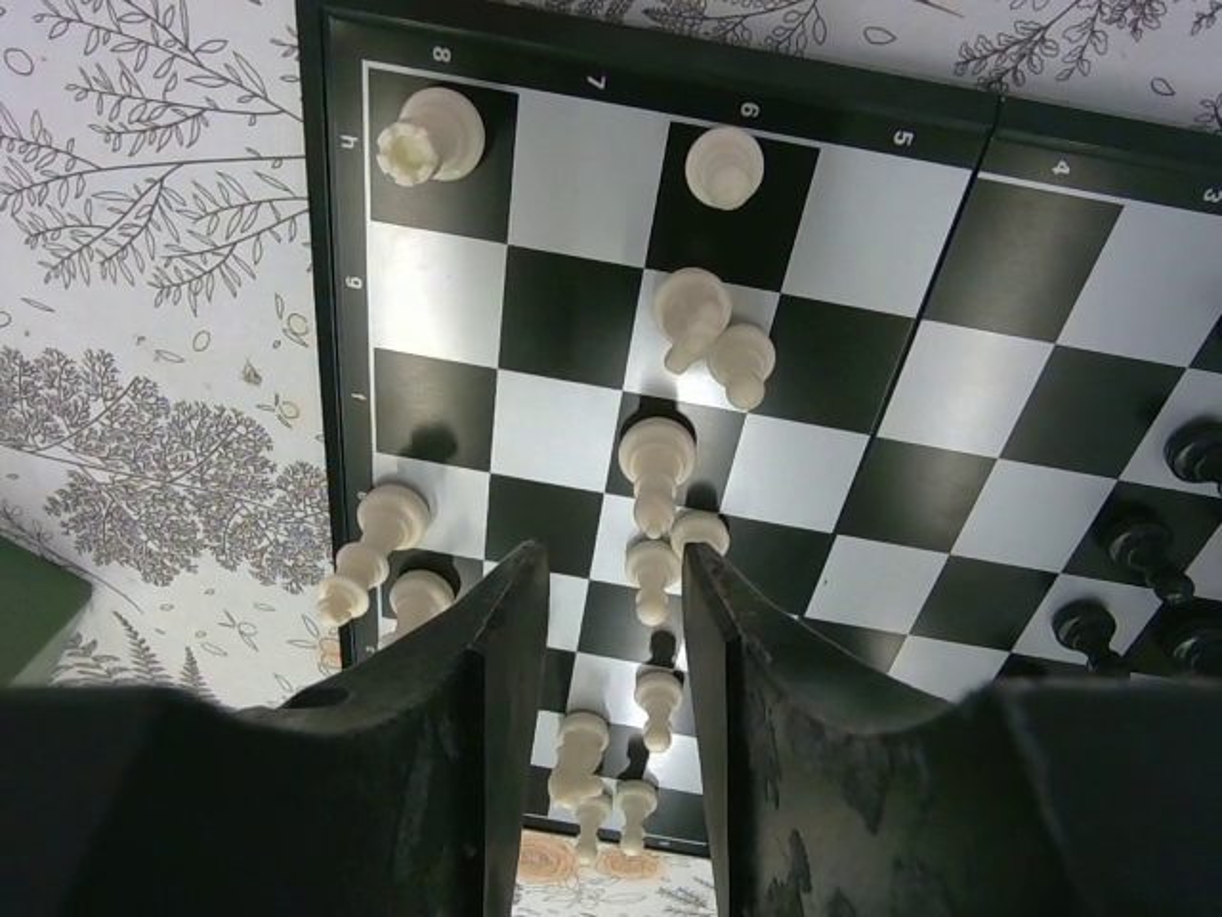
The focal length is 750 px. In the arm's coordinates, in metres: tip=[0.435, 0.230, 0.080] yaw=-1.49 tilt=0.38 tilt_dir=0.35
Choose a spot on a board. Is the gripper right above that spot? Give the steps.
Board: pixel (905, 497)
Going straight down, the gripper lands at: (628, 462)
Error right in the image: about 0.072 m
Error up in the image: about -0.014 m
Image right, in the arm's axes = (cos(yaw), sin(yaw)) = (cos(-1.49), sin(-1.49)) = (0.081, -0.997)
Image up, in the arm's axes = (-sin(yaw), cos(yaw)) = (0.997, 0.081)
Move = error right * image right + error up * image up = 0.072 * (0.081, -0.997) + (-0.014) * (0.997, 0.081) = (-0.008, -0.073) m
New position = tip + move = (0.435, 0.230) + (-0.008, -0.073) = (0.427, 0.157) m
Distance to move = sqrt((-0.008)^2 + (-0.073)^2) = 0.073 m
Lined up (within 0.02 m)? 0.073 >= 0.02, so no
